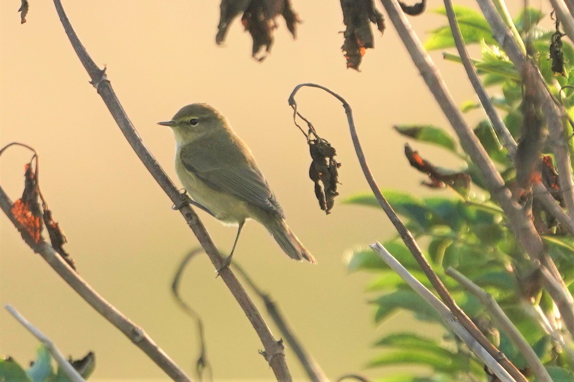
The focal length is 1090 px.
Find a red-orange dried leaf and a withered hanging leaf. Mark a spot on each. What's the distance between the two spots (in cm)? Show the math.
Red-orange dried leaf: pixel (29, 206), depth ≈ 64.8 cm
Withered hanging leaf: pixel (530, 134), depth ≈ 50.4 cm
Gap across the image ≈ 26.8 cm
Depth gap = 64.8 − 50.4 = 14.4 cm
Distance = √(gap across the image² + depth gap²) = √(26.8² + 14.4²) = 30.4 cm
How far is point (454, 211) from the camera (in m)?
0.674
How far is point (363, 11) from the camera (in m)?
0.586
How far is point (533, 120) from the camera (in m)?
0.504
